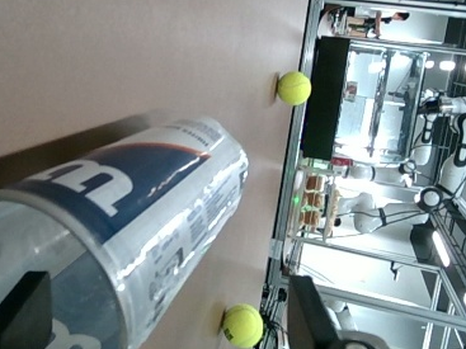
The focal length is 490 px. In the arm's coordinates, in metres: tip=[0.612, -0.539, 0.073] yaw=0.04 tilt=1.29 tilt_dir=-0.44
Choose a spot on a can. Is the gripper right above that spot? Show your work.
Can: pixel (133, 208)
Going straight down, the gripper lands at: (152, 304)
Offset right in the picture: about 0.017 m (measured parallel to the ground, though from here the point appears left of the landing spot)
Offset up in the picture: about 0.024 m
Picture right, in the arm's axes = (cos(yaw), sin(yaw)) = (cos(0.04), sin(0.04)) = (0.999, 0.040)
Picture up, in the arm's axes = (-sin(yaw), cos(yaw)) = (-0.040, 0.999)
Move = offset right * picture right + offset up * picture up = 0.017 * (0.999, 0.040) + 0.024 * (-0.040, 0.999) = (0.016, 0.025) m
Target = tip + move = (0.612, -0.539) + (0.016, 0.025) = (0.628, -0.514) m
Distance to move = sqrt(0.016^2 + 0.025^2) = 0.030 m
Lined up (within 0.02 m)? 0.030 >= 0.02, so no
